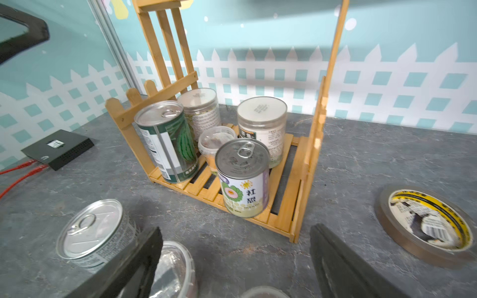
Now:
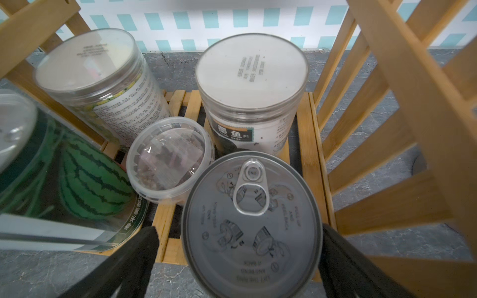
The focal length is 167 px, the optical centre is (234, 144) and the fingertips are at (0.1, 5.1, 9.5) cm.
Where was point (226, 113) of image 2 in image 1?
[245, 123]
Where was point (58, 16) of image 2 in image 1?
[190, 81]
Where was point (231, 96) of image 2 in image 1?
[248, 116]
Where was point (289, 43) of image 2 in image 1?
[282, 102]
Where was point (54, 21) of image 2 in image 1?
[188, 83]
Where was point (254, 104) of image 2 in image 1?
[256, 120]
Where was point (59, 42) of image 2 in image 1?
[186, 91]
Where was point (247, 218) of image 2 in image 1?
[241, 158]
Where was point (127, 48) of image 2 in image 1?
[212, 96]
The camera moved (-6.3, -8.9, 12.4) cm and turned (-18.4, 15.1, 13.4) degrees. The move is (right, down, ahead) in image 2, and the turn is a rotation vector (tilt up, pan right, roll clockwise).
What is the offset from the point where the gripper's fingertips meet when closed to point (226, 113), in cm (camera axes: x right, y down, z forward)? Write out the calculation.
Match in image 1: (245, 123)
Lens distortion: small
Corrected for the turn = (245, 123) rotated by (18.4, -15.1, -13.4) degrees = (187, 66)
Shift in y = 66 - 113 = -47 px
Pixels from centre = 66 - 144 = -78 px
Depth = (focal length · move down - pixels from centre · move ahead) / shift = (167 · (-8.9) - (-78) · 12.4) / (-47) = (-1486.3 - (-967.2)) / (-47) = -519.1 / (-47) = 11.0 cm
Right of the camera ≈ -0.6 cm
Down from the camera ≈ -1.9 cm
Offset = (right, down, depth) - fingertips = (-0.6, -1.9, 11.0) - (0.1, 5.1, 9.5) = (-0.7, -7.0, 1.5) cm
Between the fingers? no
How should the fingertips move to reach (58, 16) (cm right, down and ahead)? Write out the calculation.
Match in image 1: (190, 81)
Lens distortion: small, but non-square pixels can throw off triangulation
Depth by eye ≈ 16.3 cm
Right of the camera ≈ -17.3 cm
Down from the camera ≈ -11.7 cm
Offset = (right, down, depth) - fingertips = (-17.3, -11.7, 16.3) - (0.1, 5.1, 9.5) = (-17.4, -16.8, 6.8) cm
Between the fingers? no
